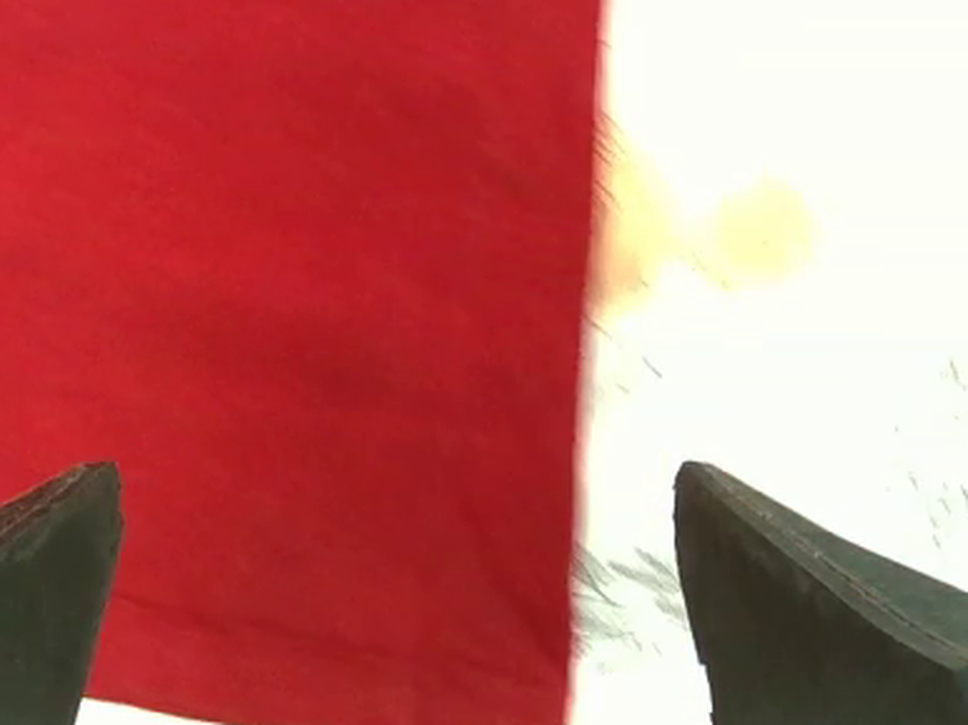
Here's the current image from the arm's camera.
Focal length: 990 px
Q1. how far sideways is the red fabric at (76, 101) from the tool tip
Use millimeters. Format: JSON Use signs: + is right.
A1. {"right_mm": -72}

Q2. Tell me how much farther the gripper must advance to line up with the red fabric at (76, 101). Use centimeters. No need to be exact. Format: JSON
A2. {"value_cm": 10}

